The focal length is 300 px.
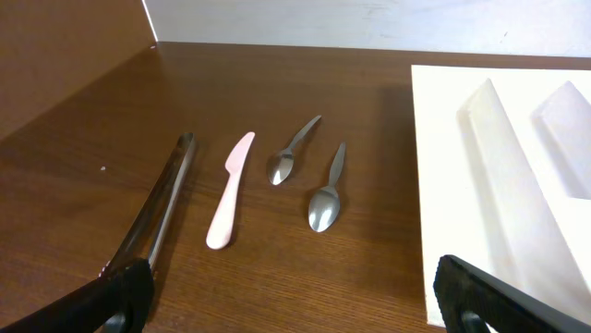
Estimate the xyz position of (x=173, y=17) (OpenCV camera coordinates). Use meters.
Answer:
(-0.266, -0.323, 0.642)

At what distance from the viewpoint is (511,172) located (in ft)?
0.872

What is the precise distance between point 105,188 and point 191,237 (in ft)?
0.450

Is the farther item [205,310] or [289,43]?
[289,43]

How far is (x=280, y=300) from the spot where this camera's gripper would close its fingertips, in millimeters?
149

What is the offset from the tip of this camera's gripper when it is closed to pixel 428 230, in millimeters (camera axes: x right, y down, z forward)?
(91, 10, 110)

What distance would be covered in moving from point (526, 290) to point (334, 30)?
50.1 centimetres

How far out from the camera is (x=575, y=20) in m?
0.452

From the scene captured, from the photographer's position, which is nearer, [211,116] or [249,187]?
[249,187]

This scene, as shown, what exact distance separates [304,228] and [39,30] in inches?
19.99

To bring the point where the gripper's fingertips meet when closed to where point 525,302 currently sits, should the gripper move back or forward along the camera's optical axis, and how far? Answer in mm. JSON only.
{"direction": "back", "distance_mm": 32}

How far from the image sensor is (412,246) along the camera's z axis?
0.830 feet

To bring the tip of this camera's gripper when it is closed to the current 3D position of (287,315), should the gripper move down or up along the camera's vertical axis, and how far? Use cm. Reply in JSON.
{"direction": "down", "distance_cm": 7.5}

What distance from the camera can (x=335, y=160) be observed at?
0.336m

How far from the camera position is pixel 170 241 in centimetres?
27.4

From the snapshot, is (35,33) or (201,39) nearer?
(35,33)

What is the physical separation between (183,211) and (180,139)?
4.30 inches

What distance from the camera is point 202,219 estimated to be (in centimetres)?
29.1

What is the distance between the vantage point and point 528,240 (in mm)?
225

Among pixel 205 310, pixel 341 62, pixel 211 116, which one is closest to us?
pixel 205 310

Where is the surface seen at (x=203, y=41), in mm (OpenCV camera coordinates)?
(-205, -278, 658)

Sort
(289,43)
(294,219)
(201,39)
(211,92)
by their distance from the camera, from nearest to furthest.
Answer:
(294,219), (211,92), (289,43), (201,39)

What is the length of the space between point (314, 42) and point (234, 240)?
45.5 cm

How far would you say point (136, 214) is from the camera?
0.994 feet

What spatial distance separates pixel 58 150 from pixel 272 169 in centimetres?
30.1

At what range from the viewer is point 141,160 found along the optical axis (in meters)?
0.367

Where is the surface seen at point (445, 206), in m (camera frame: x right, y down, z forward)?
(0.140, 0.037, 0.281)
